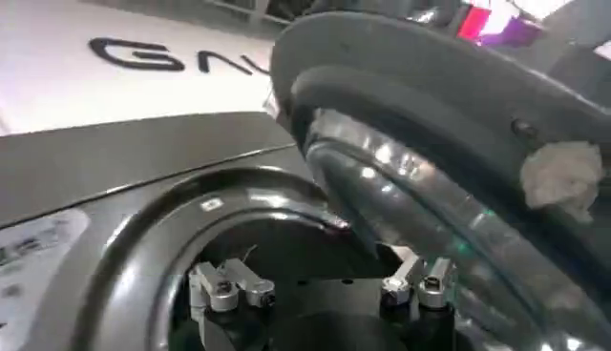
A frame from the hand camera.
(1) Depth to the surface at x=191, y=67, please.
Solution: About 2779 millimeters from the camera.
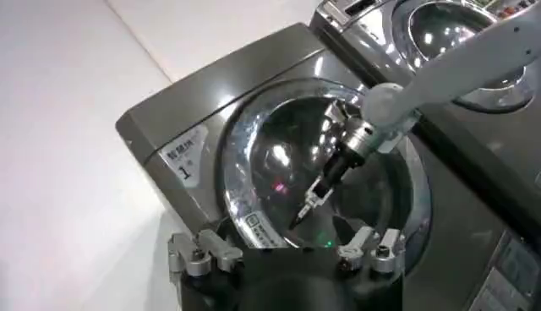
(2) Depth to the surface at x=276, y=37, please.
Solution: About 919 millimeters from the camera.
